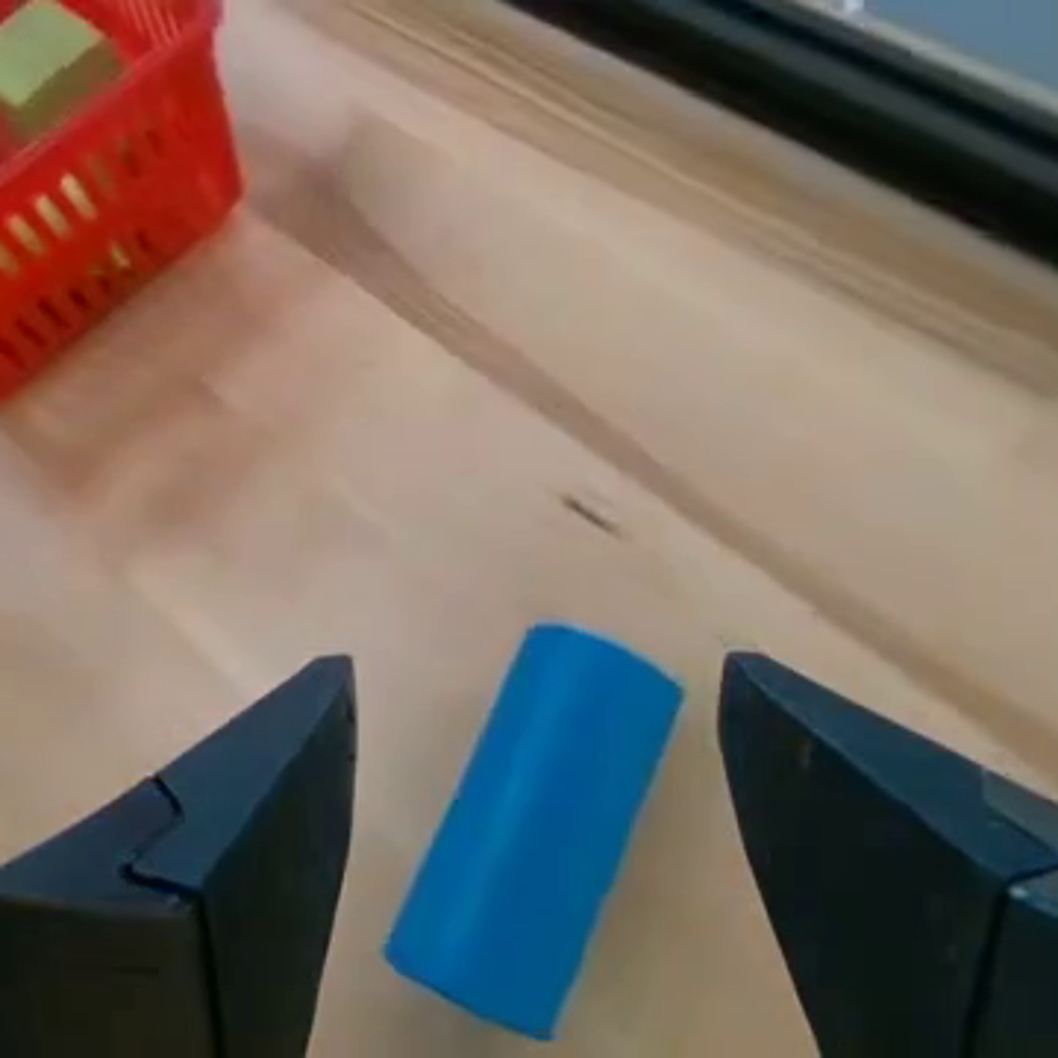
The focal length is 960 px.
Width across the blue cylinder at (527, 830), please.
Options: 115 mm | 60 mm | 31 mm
31 mm
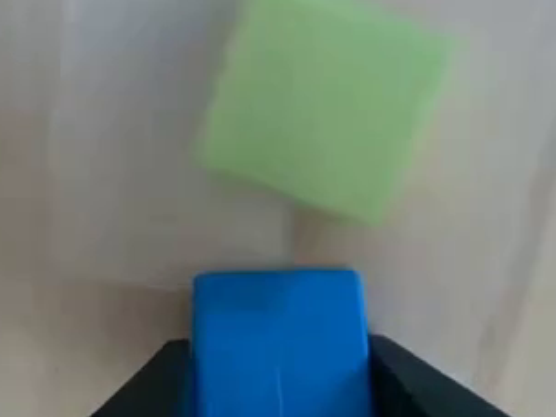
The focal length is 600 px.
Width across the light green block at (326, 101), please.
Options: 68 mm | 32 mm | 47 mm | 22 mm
32 mm
